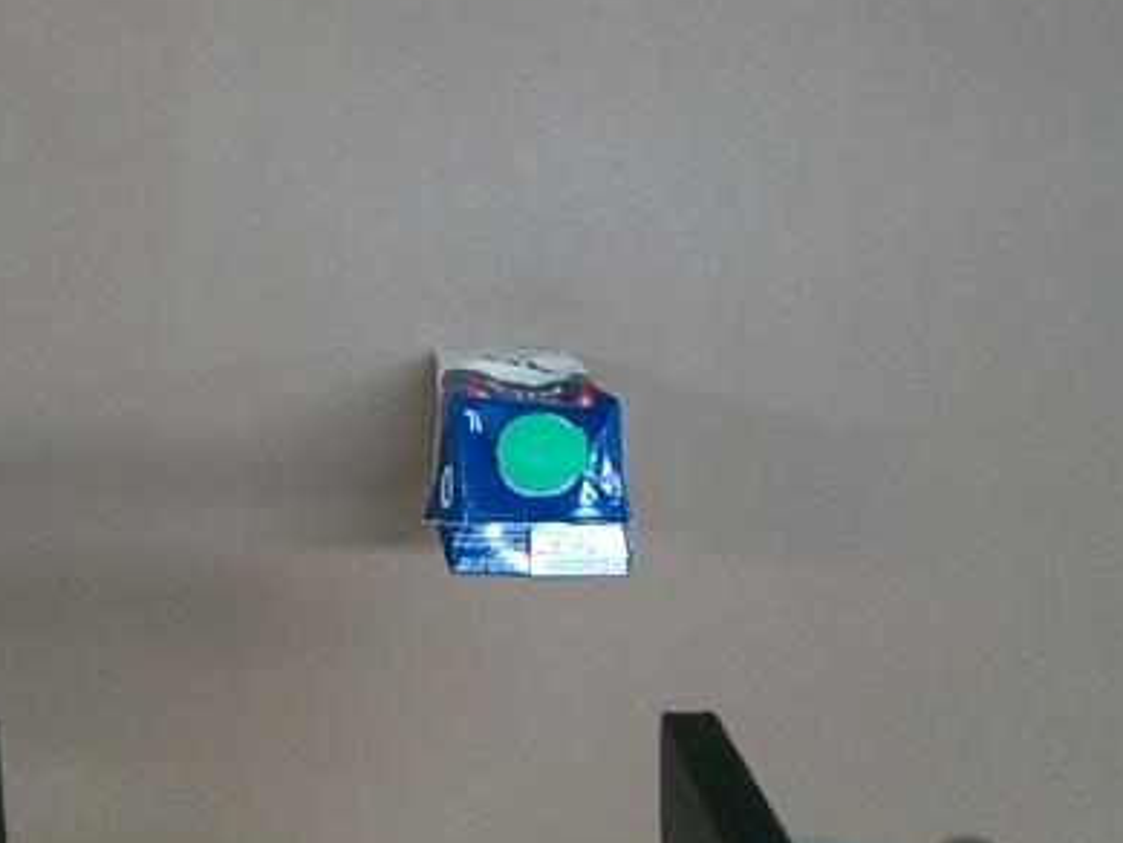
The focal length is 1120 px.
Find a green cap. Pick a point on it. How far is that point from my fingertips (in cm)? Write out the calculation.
Where the fingertips would meet: at (331, 734), depth ≈ 16.4 cm
Green cap: at (544, 451), depth ≈ 43.8 cm
Ahead = object depth - fingertip depth = 43.8 - 16.4 = 27.4 cm
Right of the fingertips ≈ 6.5 cm
Down from the fingertips ≈ -1.1 cm
Distance = √(ahead² + right² + down²) = √(27.4² + 6.5² + (-1.1)²) = 28.2 cm
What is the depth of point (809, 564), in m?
0.650
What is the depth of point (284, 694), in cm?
64.5
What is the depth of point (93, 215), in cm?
63.3
